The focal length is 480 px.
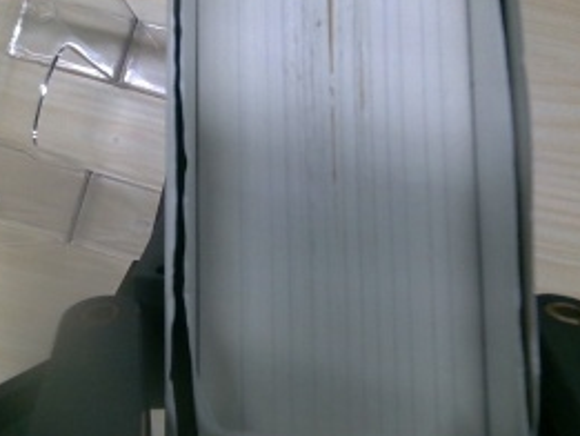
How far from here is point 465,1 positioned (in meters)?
0.066

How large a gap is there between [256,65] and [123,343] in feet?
0.143

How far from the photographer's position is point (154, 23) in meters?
0.287

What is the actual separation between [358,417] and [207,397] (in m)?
0.020

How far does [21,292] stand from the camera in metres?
0.288

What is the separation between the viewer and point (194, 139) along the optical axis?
0.216 ft

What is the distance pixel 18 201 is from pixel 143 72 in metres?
0.111

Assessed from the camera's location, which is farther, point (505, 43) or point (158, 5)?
point (158, 5)

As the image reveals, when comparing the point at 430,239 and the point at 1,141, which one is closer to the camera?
the point at 430,239

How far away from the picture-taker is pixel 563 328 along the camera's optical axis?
7.3 cm

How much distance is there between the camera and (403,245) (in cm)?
6.6

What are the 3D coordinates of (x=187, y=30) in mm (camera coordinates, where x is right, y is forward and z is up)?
(-14, 66, 26)

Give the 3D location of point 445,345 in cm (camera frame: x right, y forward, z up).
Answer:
(2.0, 6.6, -1.7)

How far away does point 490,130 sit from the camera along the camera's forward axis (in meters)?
0.065

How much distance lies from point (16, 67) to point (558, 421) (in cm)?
32.4

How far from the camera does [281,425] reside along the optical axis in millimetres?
66

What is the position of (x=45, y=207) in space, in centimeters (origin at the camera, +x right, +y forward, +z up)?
(-15.0, 28.7, 0.6)

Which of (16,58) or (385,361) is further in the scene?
(16,58)

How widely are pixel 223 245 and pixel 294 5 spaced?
0.114ft

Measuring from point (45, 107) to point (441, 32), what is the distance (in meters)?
0.283

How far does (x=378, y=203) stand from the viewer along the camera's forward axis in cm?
6.6
